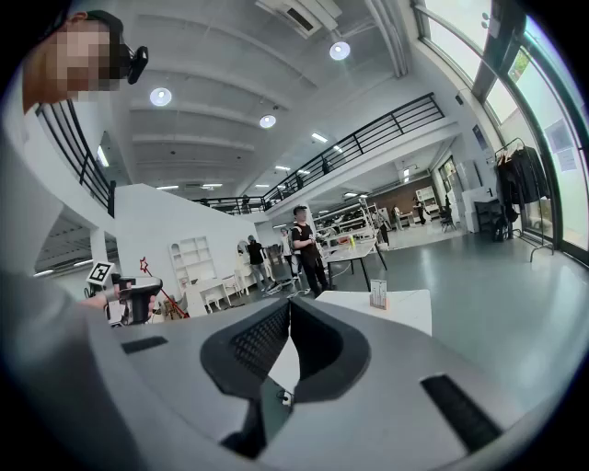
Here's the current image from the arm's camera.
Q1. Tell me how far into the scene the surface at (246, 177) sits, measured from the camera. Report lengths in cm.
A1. The camera is 759.7 centimeters from the surface at (246, 177).

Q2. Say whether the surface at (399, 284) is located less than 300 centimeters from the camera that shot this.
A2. Yes.

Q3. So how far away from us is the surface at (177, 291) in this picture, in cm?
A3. About 257.9 centimeters.

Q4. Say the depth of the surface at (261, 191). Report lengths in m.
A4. 9.592 meters.

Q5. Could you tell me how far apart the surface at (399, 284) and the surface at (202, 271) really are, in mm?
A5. Estimated: 4193 millimeters.

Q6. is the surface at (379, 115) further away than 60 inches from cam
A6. Yes.

